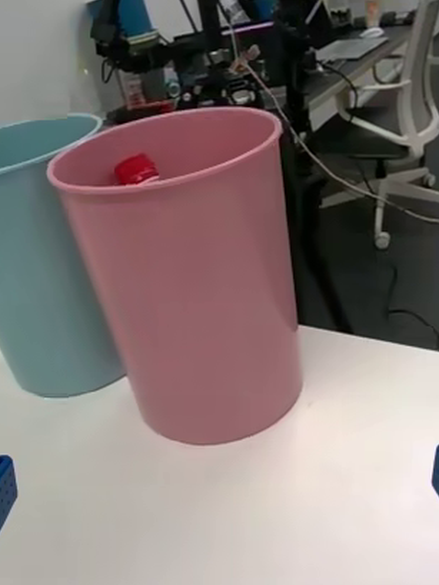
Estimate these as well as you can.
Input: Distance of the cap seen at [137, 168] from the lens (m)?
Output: 0.444
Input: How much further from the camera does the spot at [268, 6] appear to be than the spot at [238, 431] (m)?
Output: 2.074
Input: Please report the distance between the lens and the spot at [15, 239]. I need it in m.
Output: 0.437
